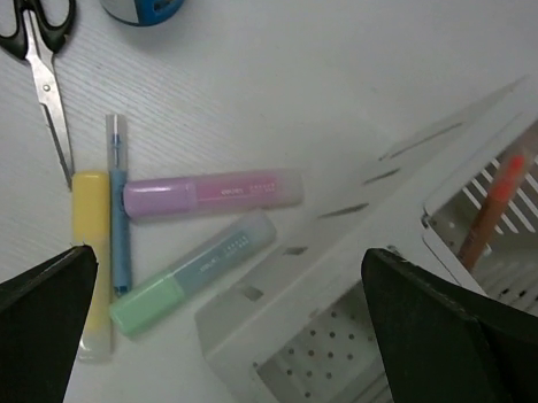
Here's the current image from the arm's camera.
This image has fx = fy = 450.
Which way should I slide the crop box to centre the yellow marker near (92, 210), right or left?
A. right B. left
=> B
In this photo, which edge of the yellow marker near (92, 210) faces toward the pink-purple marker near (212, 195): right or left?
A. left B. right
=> B
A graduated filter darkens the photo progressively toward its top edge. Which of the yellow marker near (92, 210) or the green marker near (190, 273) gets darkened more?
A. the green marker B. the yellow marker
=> B
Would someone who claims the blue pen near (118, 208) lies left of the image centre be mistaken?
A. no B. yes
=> A
